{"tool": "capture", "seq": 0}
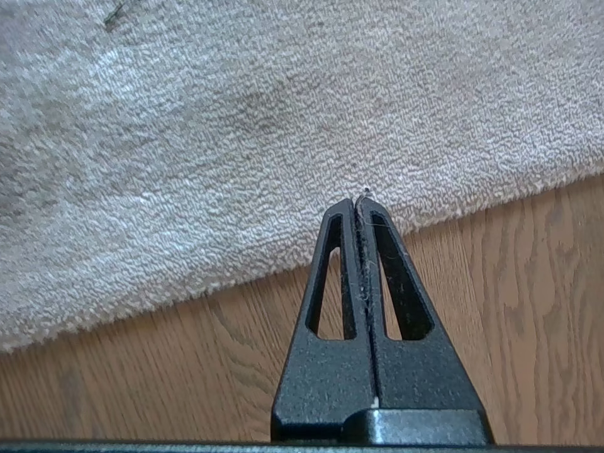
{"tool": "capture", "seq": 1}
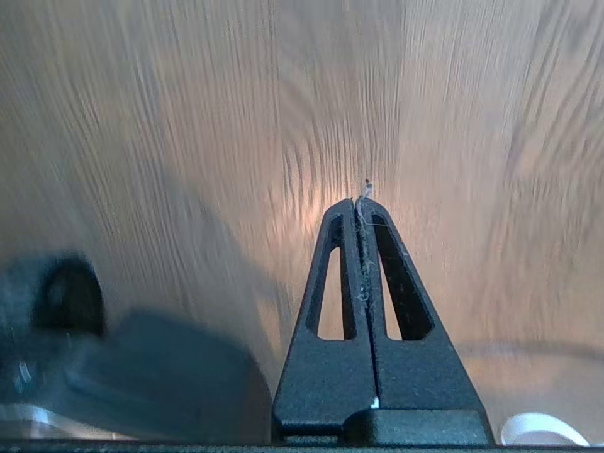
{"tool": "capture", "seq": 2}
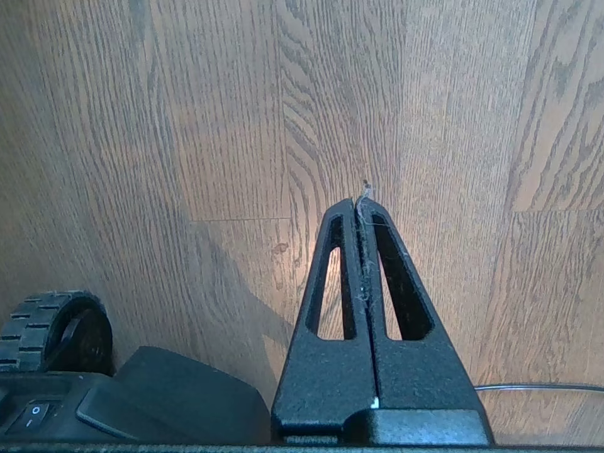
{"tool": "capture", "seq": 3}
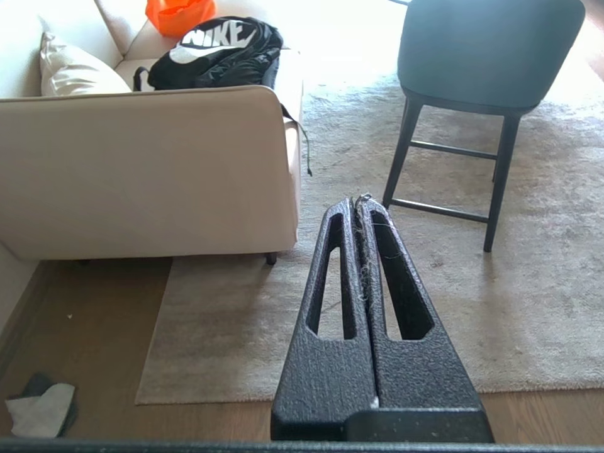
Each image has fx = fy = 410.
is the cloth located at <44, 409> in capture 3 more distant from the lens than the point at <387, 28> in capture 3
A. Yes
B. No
B

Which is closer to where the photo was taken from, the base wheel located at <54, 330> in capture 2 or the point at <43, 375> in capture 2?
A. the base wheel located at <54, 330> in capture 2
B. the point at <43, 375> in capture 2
B

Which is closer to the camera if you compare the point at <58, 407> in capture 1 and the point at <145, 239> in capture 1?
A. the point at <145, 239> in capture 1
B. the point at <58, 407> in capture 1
B

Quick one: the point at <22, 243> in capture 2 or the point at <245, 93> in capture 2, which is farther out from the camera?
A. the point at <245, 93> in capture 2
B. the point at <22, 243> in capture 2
B

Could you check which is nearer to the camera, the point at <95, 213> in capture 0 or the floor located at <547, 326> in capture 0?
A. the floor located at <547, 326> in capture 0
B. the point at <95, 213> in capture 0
B

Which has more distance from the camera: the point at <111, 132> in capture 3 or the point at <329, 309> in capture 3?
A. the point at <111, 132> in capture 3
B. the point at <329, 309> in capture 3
B

